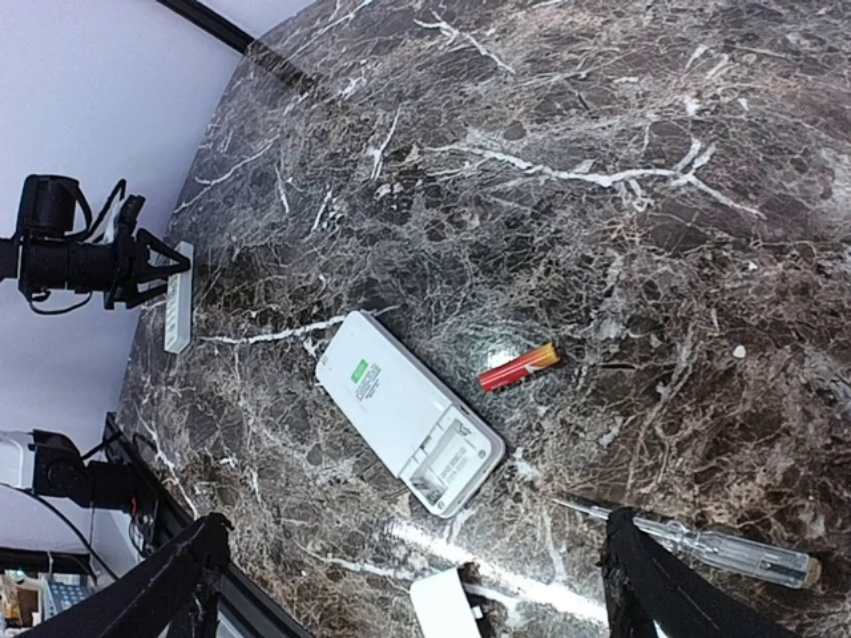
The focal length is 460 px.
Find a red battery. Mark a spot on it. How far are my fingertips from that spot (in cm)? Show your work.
Where the fingertips would meet: at (414, 550), depth ≈ 9.4 cm
Red battery: at (541, 358), depth ≈ 21.6 cm
Forward = object depth - fingertip depth = 21.6 - 9.4 = 12.2 cm
Right of the fingertips ≈ 6.3 cm
Down from the fingertips ≈ -3.3 cm
Total distance = √(forward² + right² + down²) = √(12.2² + 6.3² + (-3.3)²) = 14.1 cm
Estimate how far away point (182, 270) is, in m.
0.514
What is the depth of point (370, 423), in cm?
26.1
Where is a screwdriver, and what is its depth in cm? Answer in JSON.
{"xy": [742, 554], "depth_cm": 13.8}
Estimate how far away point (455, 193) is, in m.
0.291
